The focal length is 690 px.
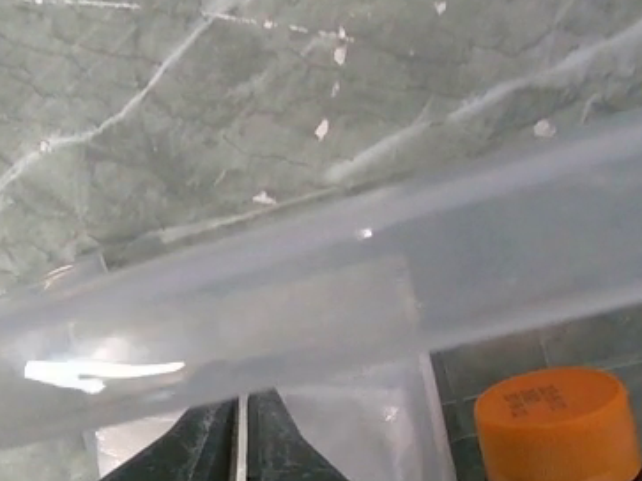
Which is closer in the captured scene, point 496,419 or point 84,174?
point 496,419

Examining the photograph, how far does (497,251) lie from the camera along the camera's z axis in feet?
0.496

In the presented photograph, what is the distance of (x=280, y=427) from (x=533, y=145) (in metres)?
0.083

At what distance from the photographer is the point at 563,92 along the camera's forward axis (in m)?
0.149

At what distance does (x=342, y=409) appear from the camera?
14.9 centimetres

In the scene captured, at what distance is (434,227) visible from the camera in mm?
153

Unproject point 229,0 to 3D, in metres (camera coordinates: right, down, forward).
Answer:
(-0.020, -0.052, 0.157)

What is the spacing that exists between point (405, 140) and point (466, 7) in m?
0.029

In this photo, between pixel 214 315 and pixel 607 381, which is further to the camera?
pixel 214 315

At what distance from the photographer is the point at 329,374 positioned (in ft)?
0.501

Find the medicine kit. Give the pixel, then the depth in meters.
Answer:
(503,239), 0.151 meters

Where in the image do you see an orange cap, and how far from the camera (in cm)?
(557, 432), 12.4 cm

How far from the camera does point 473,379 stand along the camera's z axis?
0.161 meters

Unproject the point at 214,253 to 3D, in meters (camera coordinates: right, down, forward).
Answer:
(-0.025, 0.003, 0.164)

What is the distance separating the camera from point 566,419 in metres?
0.125

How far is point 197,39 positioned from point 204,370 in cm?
7.6

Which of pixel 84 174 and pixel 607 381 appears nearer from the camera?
pixel 607 381

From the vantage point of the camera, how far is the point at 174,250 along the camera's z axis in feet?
0.551

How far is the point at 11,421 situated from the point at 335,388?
0.316 ft
